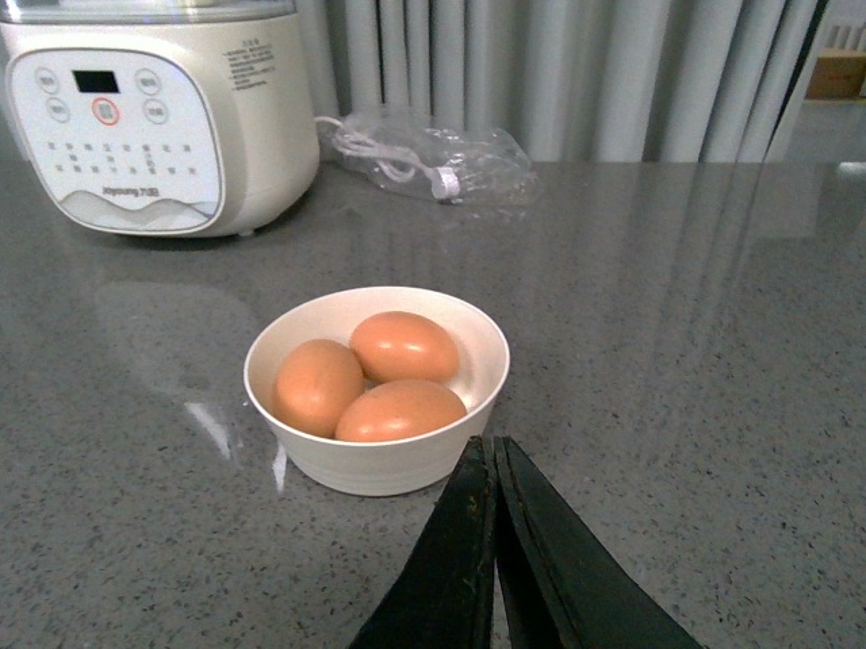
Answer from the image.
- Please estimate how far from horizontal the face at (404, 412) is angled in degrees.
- about 11°
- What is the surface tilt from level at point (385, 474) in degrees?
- about 73°
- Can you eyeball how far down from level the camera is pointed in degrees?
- about 33°
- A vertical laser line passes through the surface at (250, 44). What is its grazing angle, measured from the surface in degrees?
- about 3°
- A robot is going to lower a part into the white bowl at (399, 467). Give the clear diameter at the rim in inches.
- about 4.4 inches
